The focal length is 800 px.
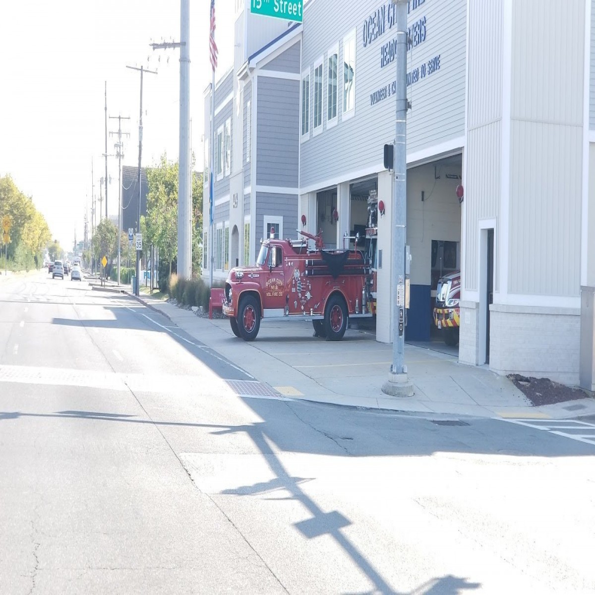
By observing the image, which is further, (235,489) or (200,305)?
(200,305)

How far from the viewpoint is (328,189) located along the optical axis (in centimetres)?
2711

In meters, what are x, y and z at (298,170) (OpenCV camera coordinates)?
(0.04, -4.51, 28.56)

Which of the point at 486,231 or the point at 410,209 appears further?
the point at 410,209

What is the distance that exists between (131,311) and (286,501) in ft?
89.3

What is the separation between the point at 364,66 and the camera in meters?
22.6

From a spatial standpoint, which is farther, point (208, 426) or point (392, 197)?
point (392, 197)

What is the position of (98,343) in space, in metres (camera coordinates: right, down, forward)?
(-5.01, 1.15, 20.17)

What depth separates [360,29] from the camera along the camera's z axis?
22859 mm

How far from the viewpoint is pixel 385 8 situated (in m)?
21.0

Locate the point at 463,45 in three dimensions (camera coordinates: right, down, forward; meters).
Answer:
(3.52, -5.34, 16.97)

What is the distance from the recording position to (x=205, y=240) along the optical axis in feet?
131

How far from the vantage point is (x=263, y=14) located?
2725 centimetres

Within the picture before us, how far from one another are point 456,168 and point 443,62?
4589 mm

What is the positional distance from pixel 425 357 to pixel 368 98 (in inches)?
317

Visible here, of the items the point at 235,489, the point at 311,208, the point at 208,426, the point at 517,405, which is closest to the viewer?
the point at 235,489

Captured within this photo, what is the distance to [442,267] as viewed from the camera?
22.0 metres

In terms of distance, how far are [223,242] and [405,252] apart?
21127 mm

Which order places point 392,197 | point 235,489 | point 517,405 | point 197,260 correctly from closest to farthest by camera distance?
point 235,489, point 517,405, point 392,197, point 197,260

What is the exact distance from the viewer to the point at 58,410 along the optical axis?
1100 centimetres

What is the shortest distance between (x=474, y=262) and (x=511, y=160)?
2.29 m

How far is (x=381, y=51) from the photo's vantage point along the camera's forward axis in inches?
840

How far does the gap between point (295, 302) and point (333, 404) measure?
834cm
